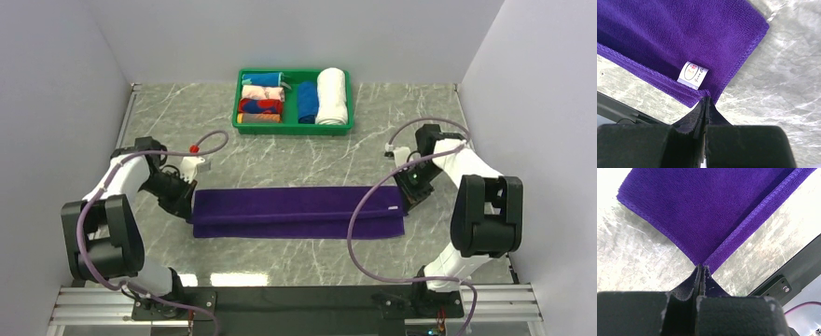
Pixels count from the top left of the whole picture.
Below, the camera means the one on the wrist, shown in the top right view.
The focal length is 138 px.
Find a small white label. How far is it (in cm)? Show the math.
Position in the image: (692, 75)
Endpoints: (681, 70), (702, 79)
Size in the image = √((702 − 681)² + (79 − 70)²) = 23 px
Real size ≈ 2.6 cm
Depth = focal length × real size / size in the image = 138 × 2.6 / 23 = 15.6 cm
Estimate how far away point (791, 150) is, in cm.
3.1
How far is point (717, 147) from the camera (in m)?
0.031
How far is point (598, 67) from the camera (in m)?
0.221
